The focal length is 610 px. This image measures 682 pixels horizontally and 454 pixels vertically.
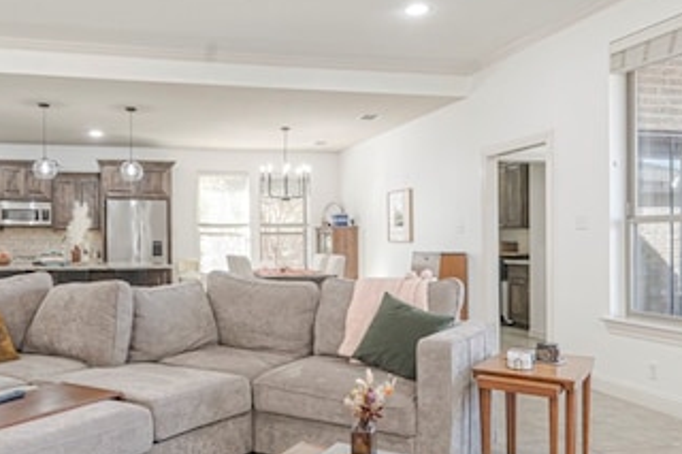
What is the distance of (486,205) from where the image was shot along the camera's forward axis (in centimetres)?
636

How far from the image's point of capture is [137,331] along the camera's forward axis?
342cm

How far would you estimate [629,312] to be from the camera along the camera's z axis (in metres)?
4.78

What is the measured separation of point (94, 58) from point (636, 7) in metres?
4.37

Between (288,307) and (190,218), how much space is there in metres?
6.43

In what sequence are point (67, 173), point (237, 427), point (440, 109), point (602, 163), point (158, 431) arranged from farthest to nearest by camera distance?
point (67, 173) > point (440, 109) > point (602, 163) > point (237, 427) > point (158, 431)

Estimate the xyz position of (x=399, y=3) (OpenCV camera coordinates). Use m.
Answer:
(0.42, -1.70, 4.70)

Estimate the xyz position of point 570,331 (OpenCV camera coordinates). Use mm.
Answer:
(1801, 834, 5199)

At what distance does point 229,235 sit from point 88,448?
25.9ft

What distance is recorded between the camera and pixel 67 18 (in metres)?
4.65

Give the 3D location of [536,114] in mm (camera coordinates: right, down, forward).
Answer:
(1673, -996, 5614)

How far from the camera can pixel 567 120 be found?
5219 mm

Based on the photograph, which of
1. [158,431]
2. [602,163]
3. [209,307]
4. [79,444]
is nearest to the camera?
[79,444]

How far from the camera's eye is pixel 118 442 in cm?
236

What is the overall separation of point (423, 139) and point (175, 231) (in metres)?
4.29

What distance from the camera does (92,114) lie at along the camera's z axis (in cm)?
697

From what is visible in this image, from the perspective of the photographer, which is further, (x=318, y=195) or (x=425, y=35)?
(x=318, y=195)

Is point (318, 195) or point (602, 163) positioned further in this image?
point (318, 195)

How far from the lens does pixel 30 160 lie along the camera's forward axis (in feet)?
29.2

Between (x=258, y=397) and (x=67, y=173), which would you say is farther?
(x=67, y=173)

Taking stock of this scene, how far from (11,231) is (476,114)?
6.99 m

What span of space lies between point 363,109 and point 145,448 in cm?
523

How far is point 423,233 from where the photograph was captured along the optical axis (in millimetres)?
7637
